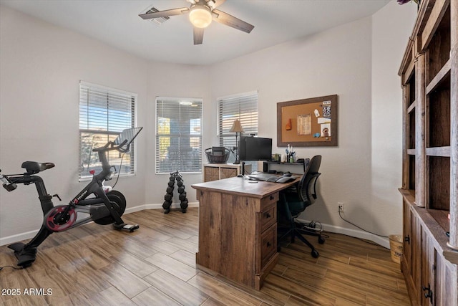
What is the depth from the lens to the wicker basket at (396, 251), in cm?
209.8
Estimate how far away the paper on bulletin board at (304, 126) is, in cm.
309.4
